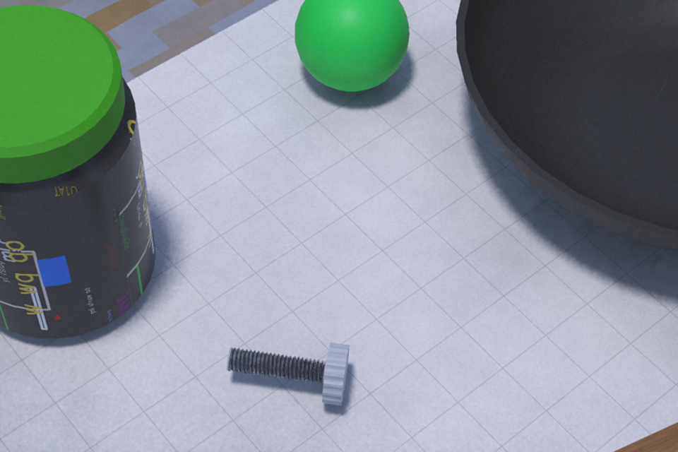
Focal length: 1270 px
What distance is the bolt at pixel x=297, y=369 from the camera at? 40 centimeters
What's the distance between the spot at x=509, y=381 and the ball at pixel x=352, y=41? 13 centimeters
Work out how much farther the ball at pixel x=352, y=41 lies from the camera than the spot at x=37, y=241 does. 9 centimeters
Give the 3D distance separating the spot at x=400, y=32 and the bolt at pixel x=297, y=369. 14 centimeters
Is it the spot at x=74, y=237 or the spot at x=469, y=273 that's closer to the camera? the spot at x=74, y=237
